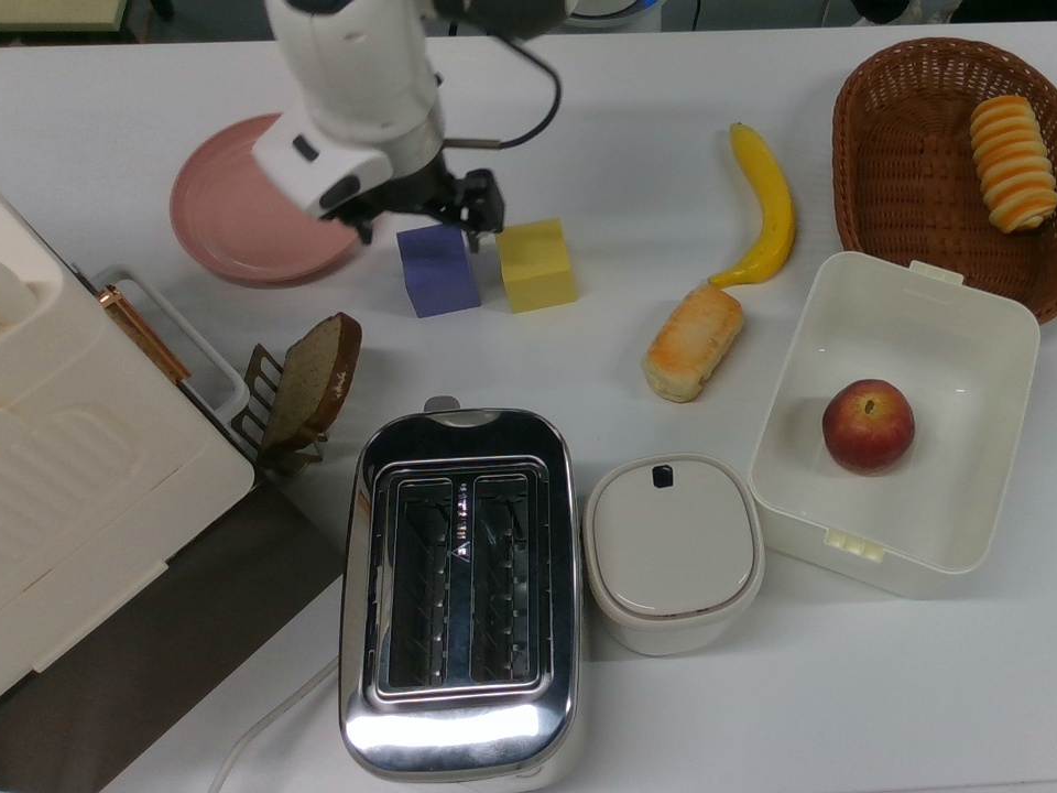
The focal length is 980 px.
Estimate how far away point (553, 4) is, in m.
0.625
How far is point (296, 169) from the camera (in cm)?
65.8
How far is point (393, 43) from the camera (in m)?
0.575
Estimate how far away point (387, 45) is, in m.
0.571
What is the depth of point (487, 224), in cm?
81.0
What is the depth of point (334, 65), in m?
0.569
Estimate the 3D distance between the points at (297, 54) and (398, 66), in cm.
5.7
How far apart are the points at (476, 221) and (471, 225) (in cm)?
0.5
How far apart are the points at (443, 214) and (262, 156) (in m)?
0.158
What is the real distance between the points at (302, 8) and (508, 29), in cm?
14.2
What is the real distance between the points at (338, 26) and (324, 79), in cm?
4.6
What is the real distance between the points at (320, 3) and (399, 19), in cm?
4.6
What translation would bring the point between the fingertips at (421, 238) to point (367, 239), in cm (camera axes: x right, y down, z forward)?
-4.3, 0.4, -1.6
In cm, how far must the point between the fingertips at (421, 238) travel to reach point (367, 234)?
4.6
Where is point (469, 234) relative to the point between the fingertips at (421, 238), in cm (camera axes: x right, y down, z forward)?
5.0, 0.2, -3.4
